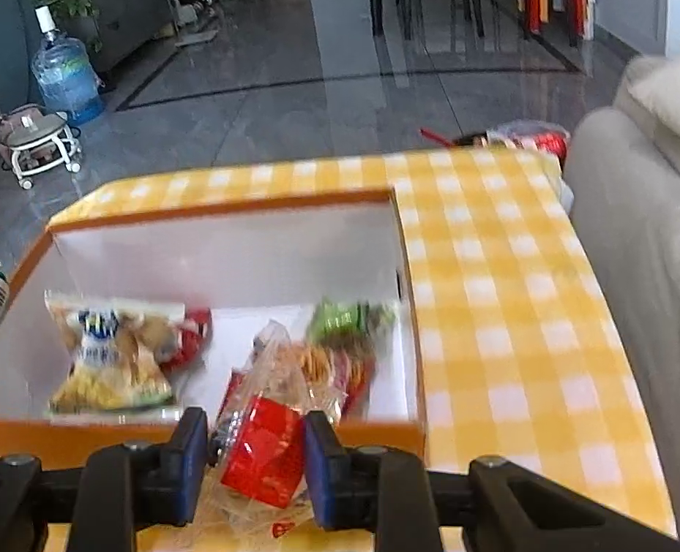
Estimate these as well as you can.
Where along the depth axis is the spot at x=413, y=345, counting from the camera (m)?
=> 0.288 metres
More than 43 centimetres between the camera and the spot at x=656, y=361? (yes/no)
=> Yes
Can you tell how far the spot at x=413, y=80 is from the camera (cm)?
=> 213.7 centimetres
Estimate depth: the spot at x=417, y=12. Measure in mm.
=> 3020 millimetres
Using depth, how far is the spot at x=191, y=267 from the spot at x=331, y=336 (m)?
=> 0.138 metres
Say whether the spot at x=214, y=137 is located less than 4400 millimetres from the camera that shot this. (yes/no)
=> Yes
